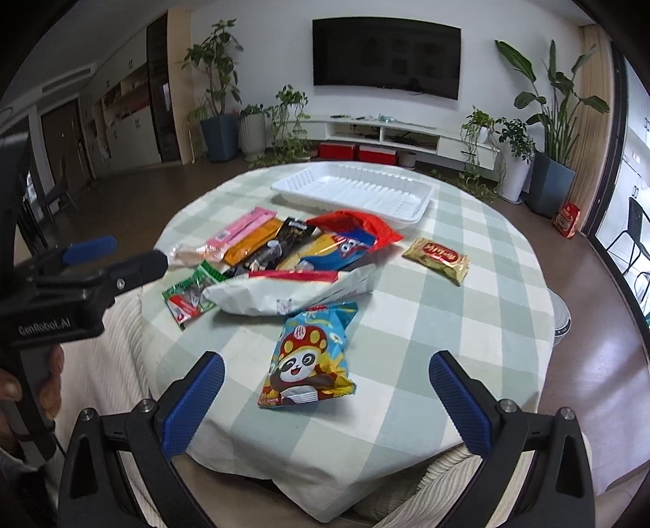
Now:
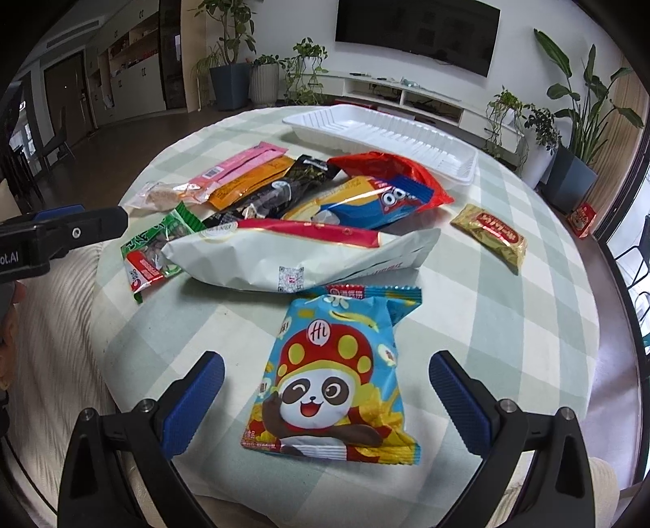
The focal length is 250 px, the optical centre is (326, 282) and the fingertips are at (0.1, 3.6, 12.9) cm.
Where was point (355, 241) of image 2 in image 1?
[323, 279]
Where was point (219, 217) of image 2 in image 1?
[234, 270]
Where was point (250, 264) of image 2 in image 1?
[258, 299]
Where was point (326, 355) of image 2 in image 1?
[304, 343]
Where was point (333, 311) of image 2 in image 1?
[307, 320]
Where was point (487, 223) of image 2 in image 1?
[430, 250]
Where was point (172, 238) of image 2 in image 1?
[202, 285]
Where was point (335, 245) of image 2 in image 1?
[310, 282]
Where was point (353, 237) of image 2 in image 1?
[321, 277]
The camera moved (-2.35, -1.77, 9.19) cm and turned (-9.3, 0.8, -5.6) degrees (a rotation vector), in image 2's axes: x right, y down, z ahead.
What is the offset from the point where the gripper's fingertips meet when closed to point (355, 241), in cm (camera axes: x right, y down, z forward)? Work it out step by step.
In image 1: (323, 279)
Lens distortion: small
Corrected for the turn = (323, 279) rotated by (9.3, -0.8, 5.6) degrees = (322, 238)
Parallax in x = 322 - 355 = -33 px
Pixels from centre = 322 - 326 = -4 px
Depth = (focal length * move right - pixels from centre * move ahead) / parallax = (250 * (-2.35) - (-4) * 9.19) / (-33) = (-587.5 - (-36.76)) / (-33) = -550.74 / (-33) = 16.7 cm
Right of the camera = (x - centre x) * depth / focal length = (355 - 326) * 16.7 / 250 = 1.9 cm
Down from the camera = (y - centre y) * depth / focal length = (241 - 282) * 16.7 / 250 = -2.7 cm
Offset = (right, down, depth) - fingertips = (1.9, -2.7, 16.7) - (0.1, 3.6, 12.9) = (1.8, -6.3, 3.8) cm
If I closed now, would that point be between the fingertips? no
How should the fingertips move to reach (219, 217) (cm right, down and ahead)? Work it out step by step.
In image 1: (234, 270)
Lens distortion: too large to triangulate
Estimated depth ~ 18.4 cm
Right of the camera ~ -8.6 cm
Down from the camera ~ -5.2 cm
Offset = (right, down, depth) - fingertips = (-8.6, -5.2, 18.4) - (0.1, 3.6, 12.9) = (-8.7, -8.8, 5.5) cm
If I closed now, would that point be between the fingertips? no
